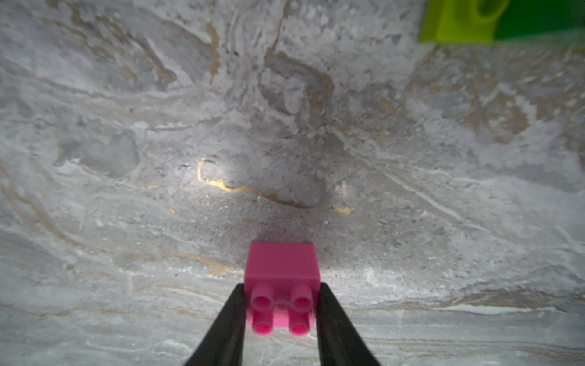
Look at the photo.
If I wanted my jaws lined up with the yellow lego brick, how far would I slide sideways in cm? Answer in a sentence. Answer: It comes to 4.9 cm right.
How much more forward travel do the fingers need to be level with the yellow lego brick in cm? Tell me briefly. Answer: 0.8 cm ahead.
